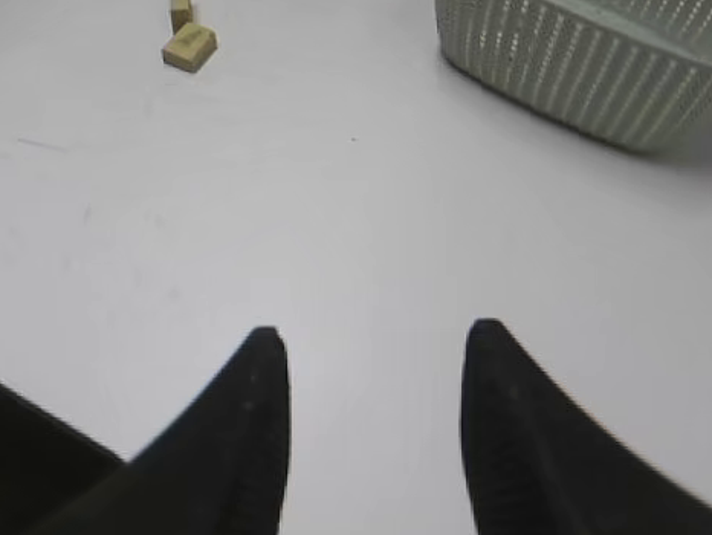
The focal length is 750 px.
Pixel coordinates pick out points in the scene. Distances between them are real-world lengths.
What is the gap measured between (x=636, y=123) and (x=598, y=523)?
16.54 inches

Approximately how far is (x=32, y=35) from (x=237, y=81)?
136mm

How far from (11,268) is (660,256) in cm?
35.8

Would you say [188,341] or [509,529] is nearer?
[509,529]

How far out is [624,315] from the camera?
0.410 meters

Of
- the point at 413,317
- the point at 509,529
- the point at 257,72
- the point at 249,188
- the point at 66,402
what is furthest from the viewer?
the point at 257,72

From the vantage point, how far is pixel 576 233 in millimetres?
438

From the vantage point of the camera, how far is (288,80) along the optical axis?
1.598 feet

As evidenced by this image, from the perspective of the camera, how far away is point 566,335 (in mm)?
401

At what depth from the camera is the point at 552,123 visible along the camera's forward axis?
1.593 ft

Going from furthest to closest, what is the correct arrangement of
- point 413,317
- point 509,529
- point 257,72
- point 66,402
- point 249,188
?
point 257,72 > point 249,188 > point 413,317 > point 66,402 > point 509,529

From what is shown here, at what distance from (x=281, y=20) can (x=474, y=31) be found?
141 millimetres

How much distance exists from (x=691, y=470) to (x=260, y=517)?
1.073 feet

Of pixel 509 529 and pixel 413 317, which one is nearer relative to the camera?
pixel 509 529

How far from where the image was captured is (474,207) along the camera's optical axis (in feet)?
1.453

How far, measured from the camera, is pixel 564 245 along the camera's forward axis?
433 mm

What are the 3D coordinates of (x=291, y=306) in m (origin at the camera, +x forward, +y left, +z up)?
(0.399, 0.034, -0.020)

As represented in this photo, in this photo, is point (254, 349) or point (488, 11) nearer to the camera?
point (254, 349)

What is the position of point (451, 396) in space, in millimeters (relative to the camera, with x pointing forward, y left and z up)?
(378, -48, -64)

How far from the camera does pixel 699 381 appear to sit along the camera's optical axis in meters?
0.392

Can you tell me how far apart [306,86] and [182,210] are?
12.3 cm

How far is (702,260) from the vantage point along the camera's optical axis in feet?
1.424

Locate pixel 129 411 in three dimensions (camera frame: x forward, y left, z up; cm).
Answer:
(36.4, 10.6, -6.7)
